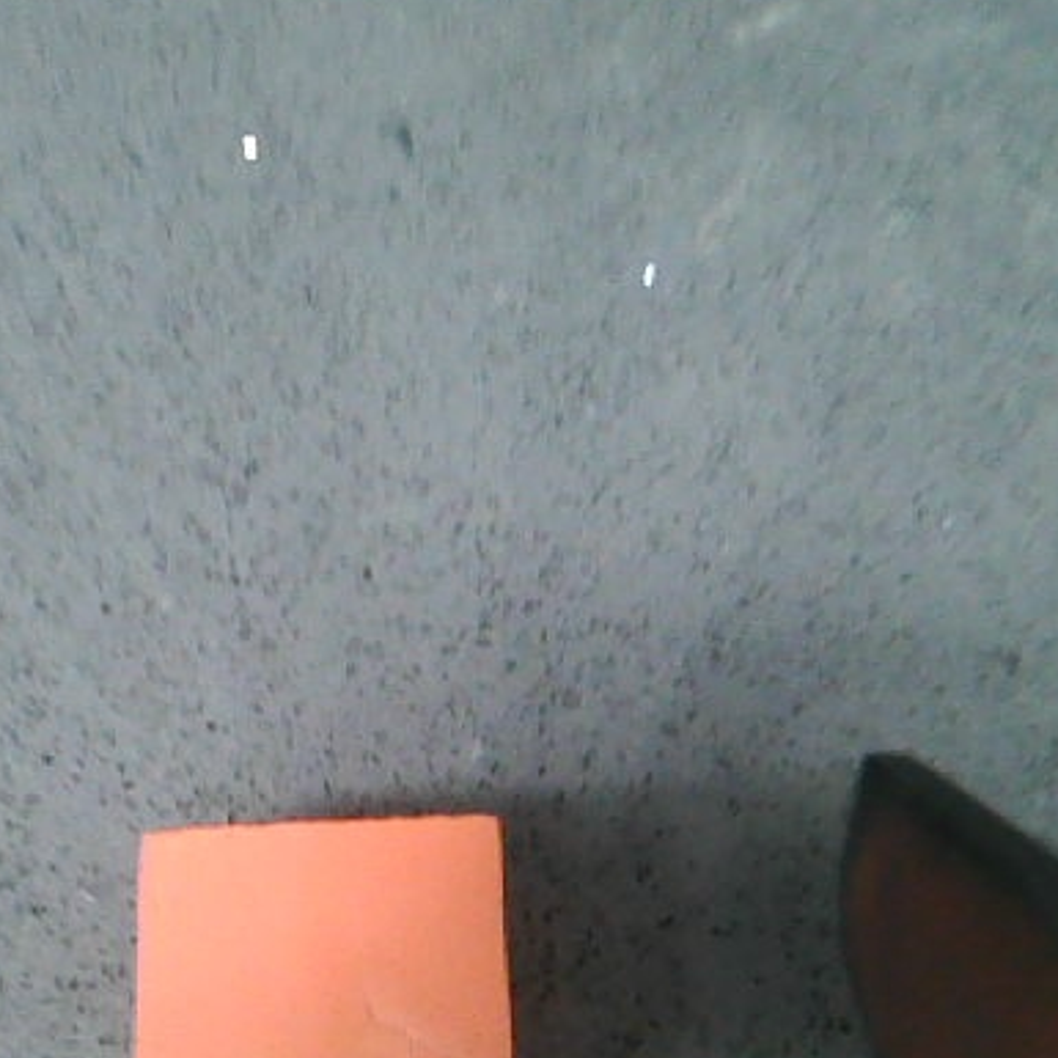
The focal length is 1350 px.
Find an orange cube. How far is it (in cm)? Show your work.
Location: (325, 971)
Edges: (138, 1003), (507, 1003)
Apparent size = 507 - 138 = 369 px
True size ≈ 5.8 cm
Depth = focal length · true size / apparent size = 1350 · 5.8 / 369 = 21.2 cm
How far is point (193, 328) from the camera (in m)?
0.345
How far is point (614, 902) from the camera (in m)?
0.279
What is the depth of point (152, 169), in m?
0.369
